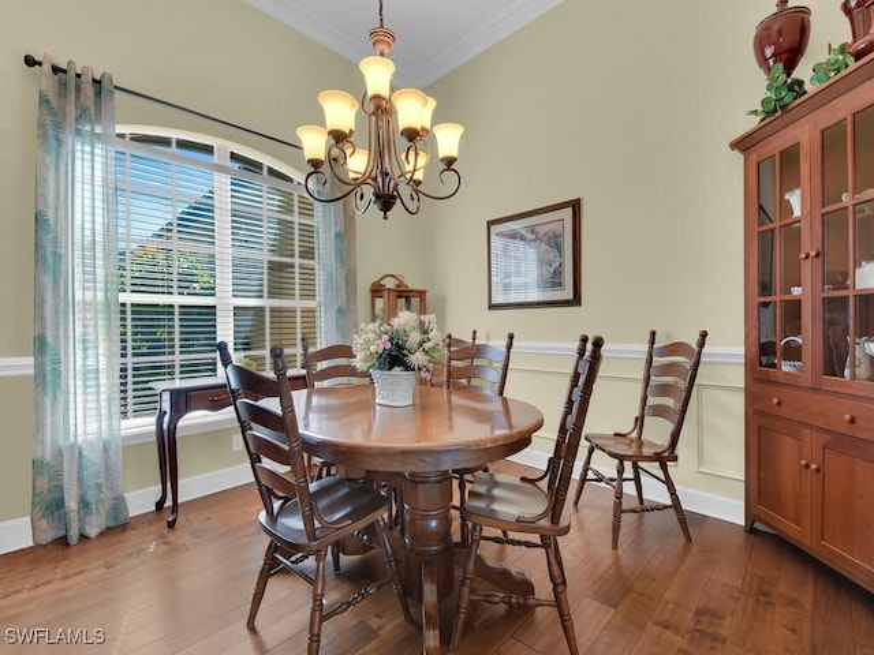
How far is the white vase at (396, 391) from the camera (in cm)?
180.2
